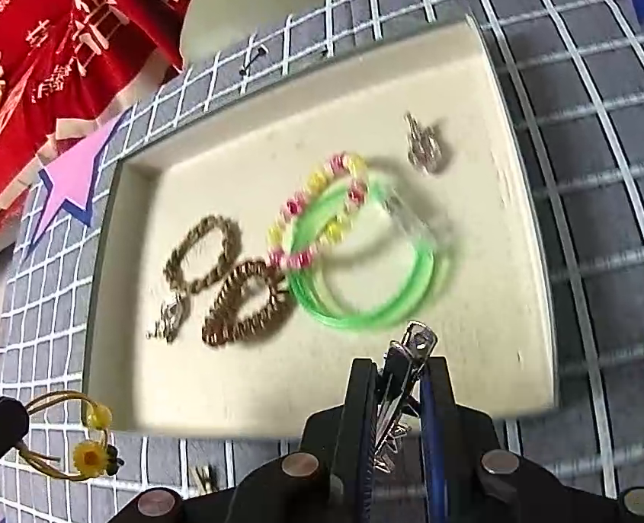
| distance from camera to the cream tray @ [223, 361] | 27 cm |
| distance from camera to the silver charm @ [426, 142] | 24 cm |
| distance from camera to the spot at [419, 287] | 22 cm |
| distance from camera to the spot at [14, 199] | 121 cm |
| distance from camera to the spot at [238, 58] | 38 cm |
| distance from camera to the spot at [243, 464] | 24 cm |
